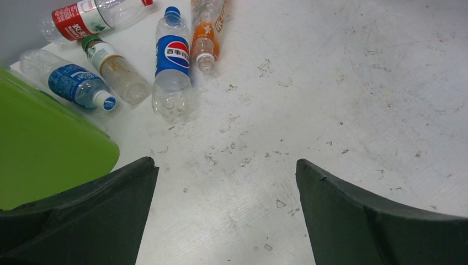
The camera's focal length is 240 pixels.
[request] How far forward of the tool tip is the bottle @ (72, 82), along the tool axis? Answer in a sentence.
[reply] Projected onto the approach axis, the distance from the fingertips to the bottle @ (72, 82) comes to 0.23 m.
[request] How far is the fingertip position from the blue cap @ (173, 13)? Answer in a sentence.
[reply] The gap between the jaw tips and the blue cap @ (173, 13) is about 0.41 m.
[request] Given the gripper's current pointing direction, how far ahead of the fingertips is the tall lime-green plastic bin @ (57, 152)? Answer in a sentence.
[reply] The tall lime-green plastic bin lies ahead of the gripper tips, along the gripper axis, by 0.09 m.
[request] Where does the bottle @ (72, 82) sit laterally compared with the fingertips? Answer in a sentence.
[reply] In the left-right direction, the bottle @ (72, 82) is displaced from the claw by 0.27 m to the left.
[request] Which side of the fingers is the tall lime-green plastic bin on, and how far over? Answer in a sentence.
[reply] Compared with the fingertips, the tall lime-green plastic bin sits off to the side by 0.21 m to the left.
